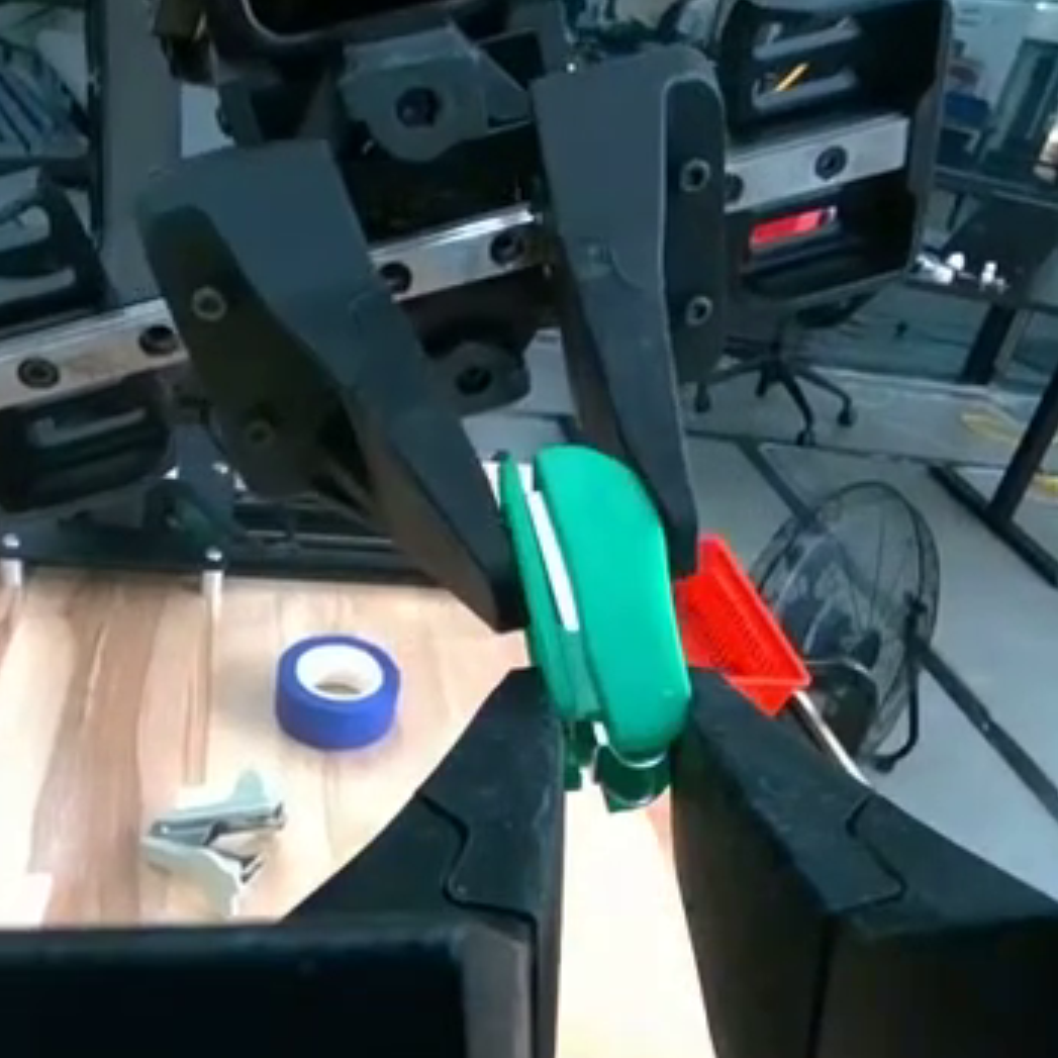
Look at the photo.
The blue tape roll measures 5.9 centimetres across.
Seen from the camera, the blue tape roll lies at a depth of 50.2 centimetres.
